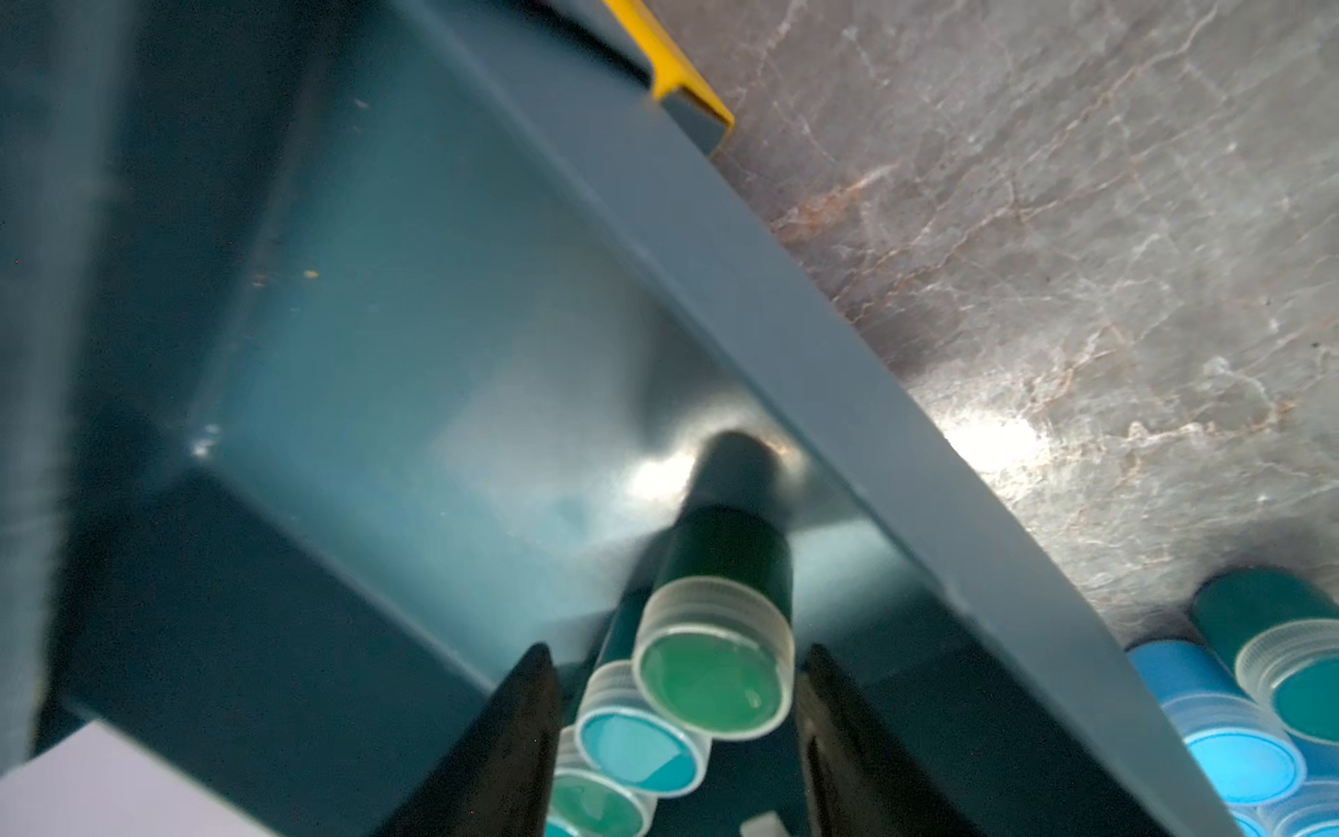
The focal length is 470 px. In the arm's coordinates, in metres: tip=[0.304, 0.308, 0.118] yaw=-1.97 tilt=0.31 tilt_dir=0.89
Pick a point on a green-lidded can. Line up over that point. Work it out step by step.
Green-lidded can: pixel (715, 681)
Spot straight below the gripper: (679, 659)
Error right in the picture: about 0.008 m
Error up in the picture: about -0.003 m
Picture right, in the arm's axes = (cos(yaw), sin(yaw)) = (cos(-1.97), sin(-1.97)) = (-0.389, -0.921)
Picture up, in the arm's axes = (-sin(yaw), cos(yaw)) = (0.921, -0.389)
Move = error right * picture right + error up * picture up = 0.008 * (-0.389, -0.921) + (-0.003) * (0.921, -0.389) = (-0.006, -0.006) m
New position = tip + move = (0.304, 0.308) + (-0.006, -0.006) = (0.298, 0.302) m
Length of the move = sqrt((-0.006)^2 + (-0.006)^2) = 0.008 m
Lined up before moving (within 0.02 m)? 0.008 < 0.02, so yes
